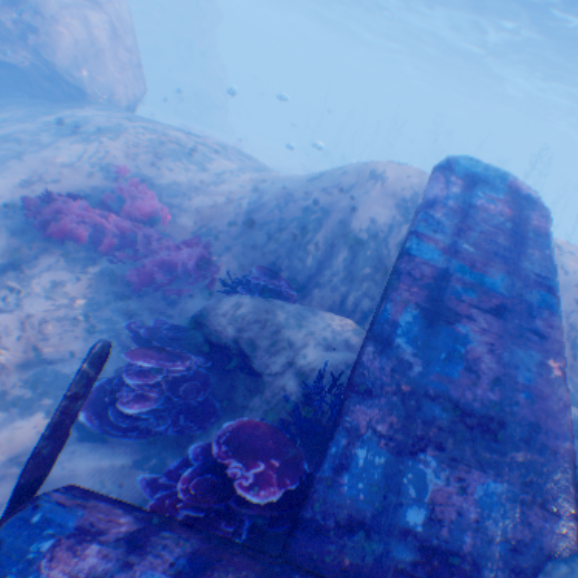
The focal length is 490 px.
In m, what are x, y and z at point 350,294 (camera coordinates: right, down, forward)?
(1.13, 0.11, 8.70)

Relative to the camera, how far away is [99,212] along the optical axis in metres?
9.76

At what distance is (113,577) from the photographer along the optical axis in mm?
3070

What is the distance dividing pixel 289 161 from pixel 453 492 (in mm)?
38738

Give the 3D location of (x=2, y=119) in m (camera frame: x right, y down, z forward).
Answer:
(-7.34, -4.40, 14.69)

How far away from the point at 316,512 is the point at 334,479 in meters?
0.32

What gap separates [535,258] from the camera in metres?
6.10

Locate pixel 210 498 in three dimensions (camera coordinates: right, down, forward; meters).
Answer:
(-0.64, 1.81, 4.33)

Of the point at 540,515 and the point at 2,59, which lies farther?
the point at 2,59

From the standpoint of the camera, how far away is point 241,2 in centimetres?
6031

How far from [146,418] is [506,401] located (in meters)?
4.24

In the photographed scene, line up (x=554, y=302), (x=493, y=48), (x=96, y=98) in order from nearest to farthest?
(x=554, y=302), (x=96, y=98), (x=493, y=48)

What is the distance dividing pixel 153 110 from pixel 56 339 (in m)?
36.0

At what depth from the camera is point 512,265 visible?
6.01 metres

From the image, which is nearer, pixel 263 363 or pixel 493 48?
pixel 263 363

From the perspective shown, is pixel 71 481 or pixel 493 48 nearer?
pixel 71 481

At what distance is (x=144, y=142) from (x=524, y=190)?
9.00 metres

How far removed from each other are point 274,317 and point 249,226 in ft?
12.6

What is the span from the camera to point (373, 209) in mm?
9529

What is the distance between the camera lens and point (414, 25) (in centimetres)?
3744

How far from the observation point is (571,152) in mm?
65800

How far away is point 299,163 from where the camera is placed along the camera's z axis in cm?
4289

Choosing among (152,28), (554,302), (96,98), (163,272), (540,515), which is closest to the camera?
(540,515)
